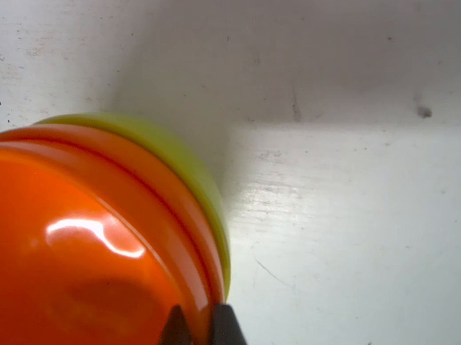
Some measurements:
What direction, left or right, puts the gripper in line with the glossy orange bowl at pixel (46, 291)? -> left
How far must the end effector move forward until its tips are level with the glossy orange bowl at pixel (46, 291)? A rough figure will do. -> 3 cm
